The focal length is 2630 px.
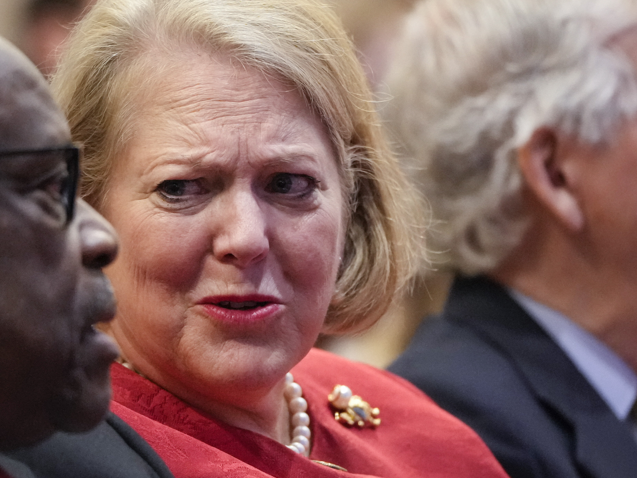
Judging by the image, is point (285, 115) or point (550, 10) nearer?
point (285, 115)

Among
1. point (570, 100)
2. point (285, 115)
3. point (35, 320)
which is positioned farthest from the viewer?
point (570, 100)

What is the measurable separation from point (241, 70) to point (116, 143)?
21 centimetres

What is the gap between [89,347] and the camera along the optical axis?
2448mm

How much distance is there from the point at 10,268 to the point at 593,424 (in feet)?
8.14

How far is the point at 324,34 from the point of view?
353 cm

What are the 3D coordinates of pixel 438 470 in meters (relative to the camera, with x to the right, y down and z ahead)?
(0.18, 0.35, 4.00)

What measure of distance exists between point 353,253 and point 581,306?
1.15 m

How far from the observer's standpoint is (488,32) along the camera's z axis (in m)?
5.03

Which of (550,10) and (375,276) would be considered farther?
(550,10)

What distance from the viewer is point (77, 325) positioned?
2.41 metres

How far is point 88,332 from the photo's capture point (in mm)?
2462

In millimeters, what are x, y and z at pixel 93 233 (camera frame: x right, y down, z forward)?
(-215, -6, 2507)

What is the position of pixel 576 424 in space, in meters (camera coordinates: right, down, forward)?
(0.45, 0.32, 4.59)

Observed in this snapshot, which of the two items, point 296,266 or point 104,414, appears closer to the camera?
point 104,414

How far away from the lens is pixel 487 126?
5.03 meters

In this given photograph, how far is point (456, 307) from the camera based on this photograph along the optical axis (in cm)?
508

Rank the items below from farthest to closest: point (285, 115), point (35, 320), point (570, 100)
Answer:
point (570, 100) > point (285, 115) > point (35, 320)

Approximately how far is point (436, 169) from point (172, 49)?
6.11 ft

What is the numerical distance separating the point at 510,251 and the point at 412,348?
0.32 m

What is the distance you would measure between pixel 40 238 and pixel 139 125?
1086 mm

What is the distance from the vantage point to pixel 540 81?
4.96 metres

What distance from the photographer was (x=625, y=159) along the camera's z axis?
4.92 metres
